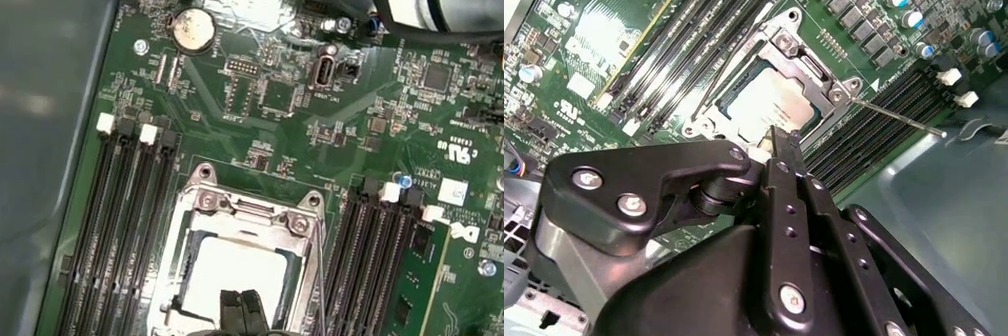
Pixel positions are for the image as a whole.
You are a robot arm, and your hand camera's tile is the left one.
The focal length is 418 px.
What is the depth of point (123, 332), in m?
0.21
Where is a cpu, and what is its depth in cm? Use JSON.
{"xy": [233, 275], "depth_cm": 19.9}
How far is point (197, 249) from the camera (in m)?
0.20
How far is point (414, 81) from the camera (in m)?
0.21
